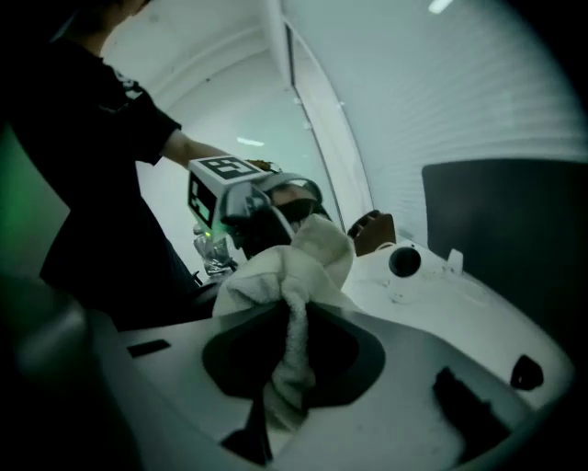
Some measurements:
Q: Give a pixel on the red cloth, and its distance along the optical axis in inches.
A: no red cloth in view
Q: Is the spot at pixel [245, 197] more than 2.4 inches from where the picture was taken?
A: yes
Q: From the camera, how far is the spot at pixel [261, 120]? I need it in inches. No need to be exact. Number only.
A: 52
